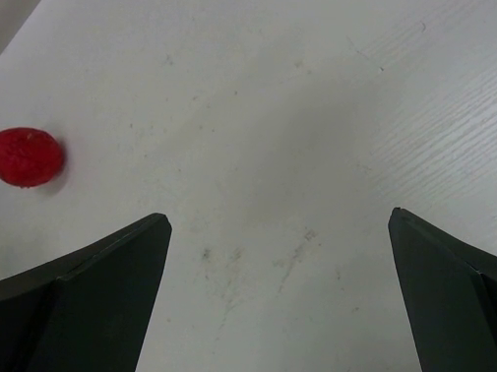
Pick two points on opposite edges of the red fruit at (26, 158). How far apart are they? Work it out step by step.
Actual span: about 6.3 cm
Endpoints: (26, 128), (26, 187)
Span in pixels = 187 - 128 = 59 px
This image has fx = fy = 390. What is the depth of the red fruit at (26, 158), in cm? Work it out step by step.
Distance = focal length * actual span / span in pixels = 390 * 6.3 / 59 = 41.6 cm
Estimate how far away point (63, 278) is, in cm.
8.6
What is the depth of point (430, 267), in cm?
10.4
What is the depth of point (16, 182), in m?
0.403
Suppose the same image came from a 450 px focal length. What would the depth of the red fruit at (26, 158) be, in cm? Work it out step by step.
Distance = focal length * actual span / span in pixels = 450 * 6.3 / 59 = 48.1 cm
